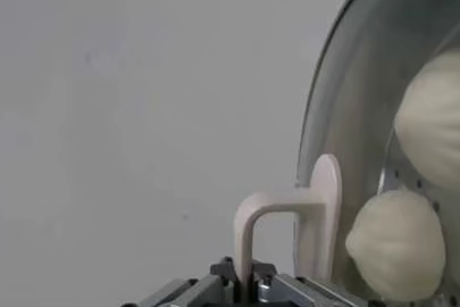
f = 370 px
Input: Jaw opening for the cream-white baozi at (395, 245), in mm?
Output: For the cream-white baozi at (395, 245), the width is 58 millimetres.
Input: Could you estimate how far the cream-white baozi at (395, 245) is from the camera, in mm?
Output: Relative to the camera, the cream-white baozi at (395, 245) sits at a depth of 239 millimetres.
